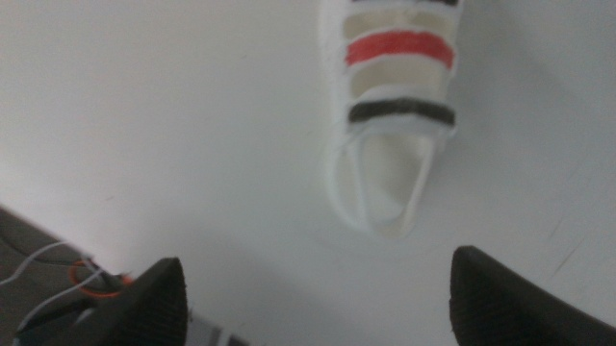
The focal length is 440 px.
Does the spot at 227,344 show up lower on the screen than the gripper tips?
Yes.

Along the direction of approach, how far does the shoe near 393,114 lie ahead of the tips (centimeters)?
Close to 5.1 centimeters.

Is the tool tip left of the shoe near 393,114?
yes

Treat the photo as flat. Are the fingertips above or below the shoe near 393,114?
In the photo, the fingertips are below the shoe near 393,114.

